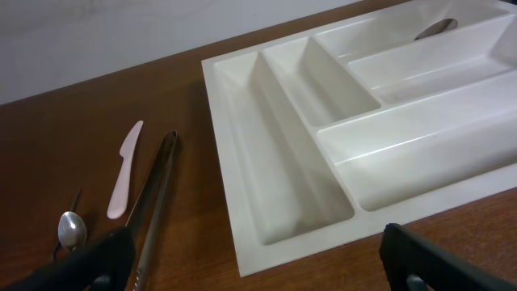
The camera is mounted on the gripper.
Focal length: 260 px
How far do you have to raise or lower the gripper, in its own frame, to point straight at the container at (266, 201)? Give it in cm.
9.3 centimetres down
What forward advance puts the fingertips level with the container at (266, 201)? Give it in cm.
14.0 centimetres
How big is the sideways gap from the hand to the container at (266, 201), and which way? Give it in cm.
0.8 centimetres to the right
